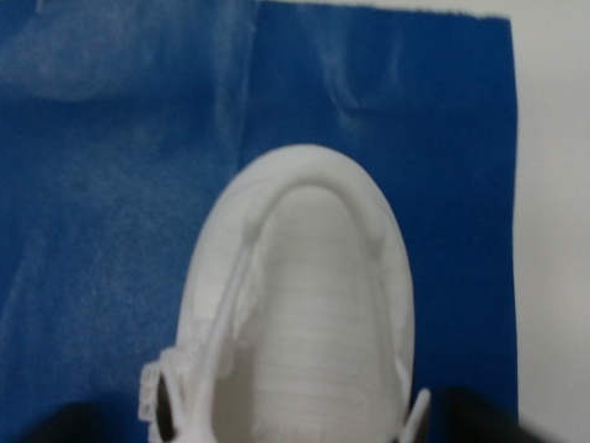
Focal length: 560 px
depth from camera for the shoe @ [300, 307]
12.1 cm.
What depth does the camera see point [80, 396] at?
12.8 cm.
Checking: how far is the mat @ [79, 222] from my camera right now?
13.1 cm.
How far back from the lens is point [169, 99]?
13.1 cm.
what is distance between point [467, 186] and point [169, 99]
7.3 cm.
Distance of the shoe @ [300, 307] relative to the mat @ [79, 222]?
5.6 cm.
